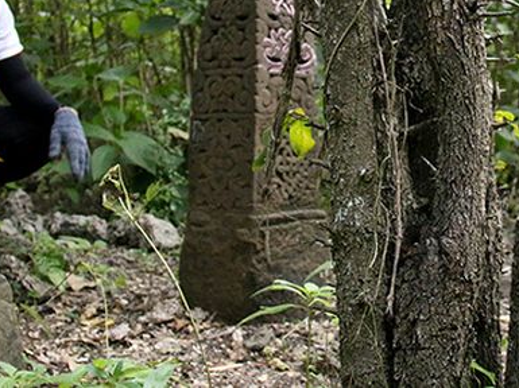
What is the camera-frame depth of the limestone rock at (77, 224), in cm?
471.9
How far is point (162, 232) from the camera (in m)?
4.758
